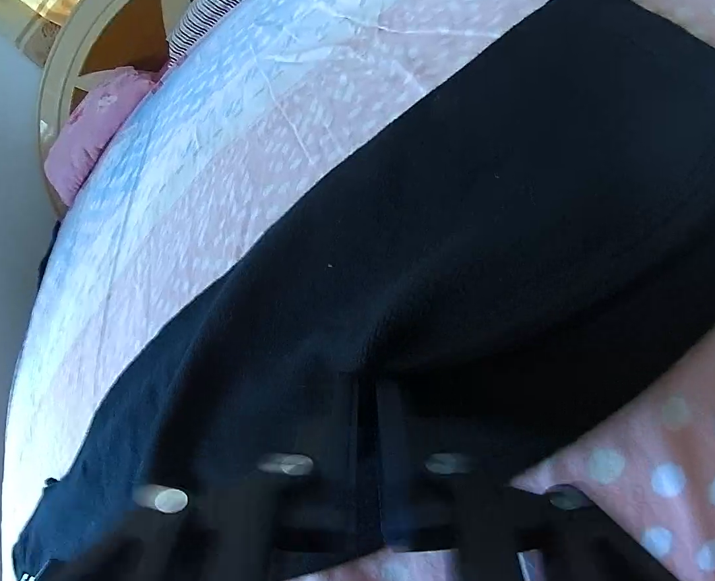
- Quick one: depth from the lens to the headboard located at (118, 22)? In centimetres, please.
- 118.7cm
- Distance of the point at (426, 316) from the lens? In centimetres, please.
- 11.3cm
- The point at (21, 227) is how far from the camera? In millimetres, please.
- 1630mm
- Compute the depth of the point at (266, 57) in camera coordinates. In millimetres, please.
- 450mm
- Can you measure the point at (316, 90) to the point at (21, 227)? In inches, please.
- 87.6in
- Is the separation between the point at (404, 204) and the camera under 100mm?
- no
